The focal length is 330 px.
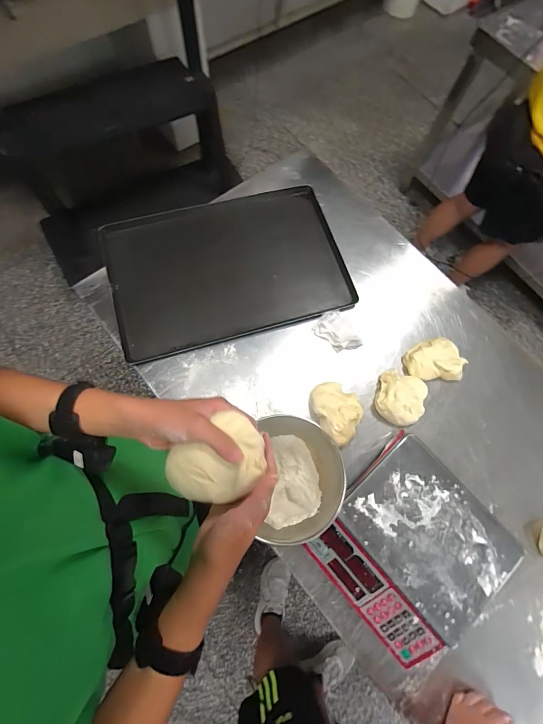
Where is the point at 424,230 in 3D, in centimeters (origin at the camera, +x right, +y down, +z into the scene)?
(73.1, -63.1, 159.7)

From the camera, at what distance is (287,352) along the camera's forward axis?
2.703 ft

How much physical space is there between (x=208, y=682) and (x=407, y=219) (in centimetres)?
224.1

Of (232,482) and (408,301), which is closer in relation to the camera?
(232,482)

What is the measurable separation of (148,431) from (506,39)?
1.784 metres

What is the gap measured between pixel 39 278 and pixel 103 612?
1.657 m

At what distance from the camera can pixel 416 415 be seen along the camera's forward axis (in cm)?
75.4

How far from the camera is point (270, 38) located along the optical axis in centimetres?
203.8

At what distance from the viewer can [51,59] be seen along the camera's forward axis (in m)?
1.266

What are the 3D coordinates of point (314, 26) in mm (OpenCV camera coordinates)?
(265, -2073, 2058)

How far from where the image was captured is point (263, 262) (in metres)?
0.852

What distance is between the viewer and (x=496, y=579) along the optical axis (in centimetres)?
59.1

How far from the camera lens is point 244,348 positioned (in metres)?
0.804

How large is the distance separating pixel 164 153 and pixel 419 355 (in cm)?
166.2

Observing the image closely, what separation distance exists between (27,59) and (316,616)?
240.3 cm

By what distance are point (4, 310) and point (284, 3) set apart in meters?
2.291

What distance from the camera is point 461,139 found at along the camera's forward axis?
1542 millimetres

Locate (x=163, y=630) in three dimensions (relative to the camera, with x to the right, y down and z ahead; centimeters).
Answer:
(-11.0, 27.3, 33.9)

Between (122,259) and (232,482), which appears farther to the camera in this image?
(122,259)

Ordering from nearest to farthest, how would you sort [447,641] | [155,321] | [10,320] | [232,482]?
[232,482], [447,641], [155,321], [10,320]

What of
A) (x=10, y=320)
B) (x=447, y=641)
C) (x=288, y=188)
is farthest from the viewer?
(x=10, y=320)

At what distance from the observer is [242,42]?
202.0 centimetres
